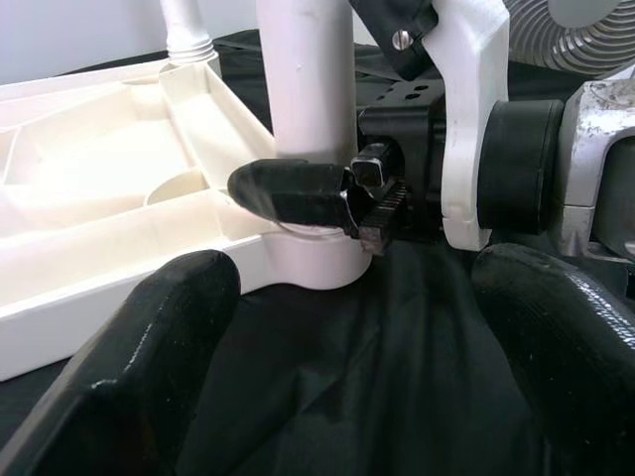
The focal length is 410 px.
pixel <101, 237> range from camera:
178 millimetres.
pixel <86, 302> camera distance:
160 millimetres.
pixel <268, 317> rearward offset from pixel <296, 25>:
36 millimetres.
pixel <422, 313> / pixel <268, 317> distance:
69 millimetres.
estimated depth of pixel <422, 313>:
180 millimetres.
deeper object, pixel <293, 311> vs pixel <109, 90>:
Pixel <109, 90>.
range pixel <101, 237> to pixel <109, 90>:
260 millimetres.
